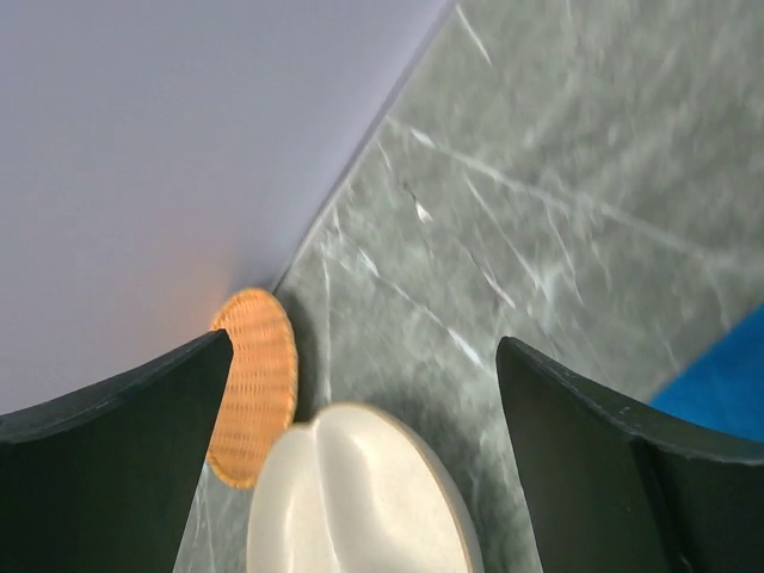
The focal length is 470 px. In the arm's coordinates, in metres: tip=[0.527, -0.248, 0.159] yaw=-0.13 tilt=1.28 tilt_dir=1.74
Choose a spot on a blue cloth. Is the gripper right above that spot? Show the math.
Blue cloth: at (718, 394)
Spot straight below the gripper: (556, 377)
Error right in the picture ≈ 0.070 m
Error up in the picture ≈ -0.011 m
Picture right, in the arm's axes = (cos(yaw), sin(yaw)) = (cos(-0.13), sin(-0.13)) = (0.992, -0.130)
Picture up, in the arm's axes = (-sin(yaw), cos(yaw)) = (0.130, 0.992)
Move = error right × picture right + error up × picture up = 0.070 × (0.992, -0.130) + (-0.011) × (0.130, 0.992) = (0.068, -0.020) m
Goal = tip + move = (0.527, -0.248) + (0.068, -0.020) = (0.595, -0.268) m
Length of the move = √(0.068² + (-0.020)²) = 0.071 m
Lined up (within 0.02 m)? 0.071 ≥ 0.02, so no
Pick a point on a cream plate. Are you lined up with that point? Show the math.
Cream plate: at (353, 496)
Spot straight below the gripper: (556, 377)
Error right in the picture ≈ -0.132 m
Error up in the picture ≈ -0.070 m
Picture right, in the arm's axes = (cos(yaw), sin(yaw)) = (cos(-0.13), sin(-0.13)) = (0.992, -0.130)
Picture up, in the arm's axes = (-sin(yaw), cos(yaw)) = (0.130, 0.992)
Move = error right × picture right + error up × picture up = -0.132 × (0.992, -0.130) + (-0.070) × (0.130, 0.992) = (-0.140, -0.052) m
Goal = tip + move = (0.527, -0.248) + (-0.140, -0.052) = (0.387, -0.300) m
Length of the move = √((-0.140)² + (-0.052)²) = 0.149 m
Lined up (within 0.02 m)? 0.149 ≥ 0.02, so no
